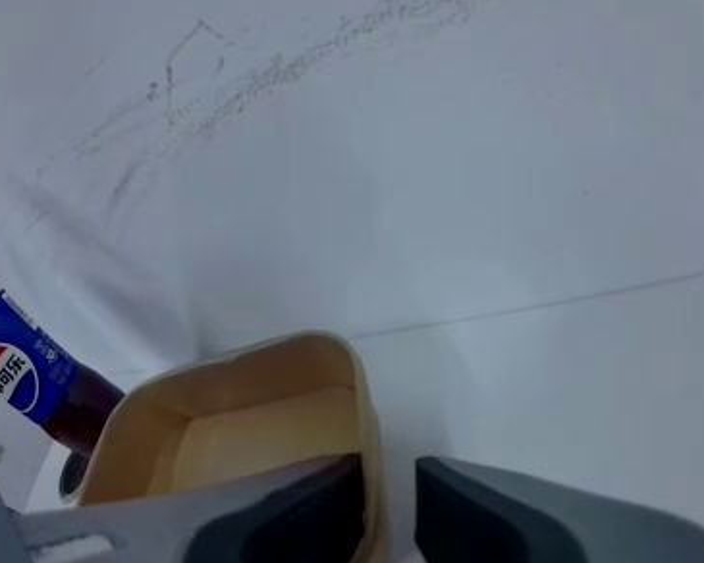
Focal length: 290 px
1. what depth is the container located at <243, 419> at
The camera is 14.7 centimetres from the container located at <243, 419>.
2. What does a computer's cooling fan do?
It moves air through the computer to carry heat away from its parts.
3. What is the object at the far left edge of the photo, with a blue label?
a bottle of Pepsi cola
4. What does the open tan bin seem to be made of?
plastic
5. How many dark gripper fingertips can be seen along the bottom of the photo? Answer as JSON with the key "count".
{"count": 2}
